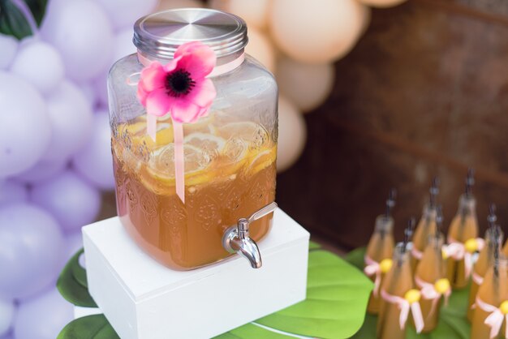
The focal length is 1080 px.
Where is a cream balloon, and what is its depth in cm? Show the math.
Position in the image: (289, 135)
Endpoints: (286, 169), (290, 103)
Apparent size = √((290 - 286)² + (169 - 103)²) = 66 px
Actual size ≈ 10.7 cm
Depth = focal length × actual size / apparent size = 1080 × 10.7 / 66 = 175.1 cm
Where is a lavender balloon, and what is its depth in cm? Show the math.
Position in the image: (68, 121)
Endpoints: (63, 156), (73, 83)
Apparent size = √((73 - 63)² + (156 - 83)²) = 74 px
Actual size ≈ 9.8 cm
Depth = focal length × actual size / apparent size = 1080 × 9.8 / 74 = 143.0 cm
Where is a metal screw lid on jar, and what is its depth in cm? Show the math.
Position in the image: (188, 30)
Endpoints: (134, 33), (246, 30)
Apparent size = √((246 - 134)² + (33 - 30)²) = 112 px
Actual size ≈ 11.6 cm
Depth = focal length × actual size / apparent size = 1080 × 11.6 / 112 = 111.9 cm
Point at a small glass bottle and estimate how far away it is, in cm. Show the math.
Position in the image: (381, 253)
Endpoints: (371, 313), (392, 190)
Apparent size = √((392 - 371)² + (313 - 190)²) = 125 px
Actual size ≈ 17.1 cm
Depth = focal length × actual size / apparent size = 1080 × 17.1 / 125 = 147.7 cm
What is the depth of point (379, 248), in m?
1.483
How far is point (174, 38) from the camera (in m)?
1.098
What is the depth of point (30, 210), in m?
1.484
